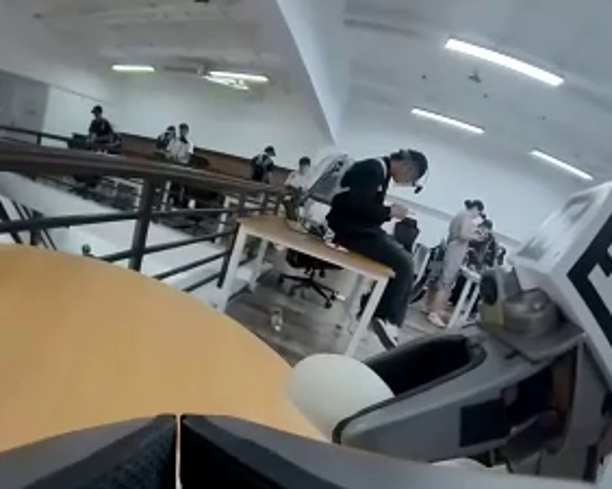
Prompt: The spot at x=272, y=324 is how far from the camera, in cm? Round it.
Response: 257 centimeters

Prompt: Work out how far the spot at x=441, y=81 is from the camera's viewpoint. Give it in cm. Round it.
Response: 534 centimeters

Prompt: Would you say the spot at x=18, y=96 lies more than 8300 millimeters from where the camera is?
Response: no

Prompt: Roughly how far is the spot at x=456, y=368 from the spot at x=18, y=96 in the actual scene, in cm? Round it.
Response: 744 centimeters

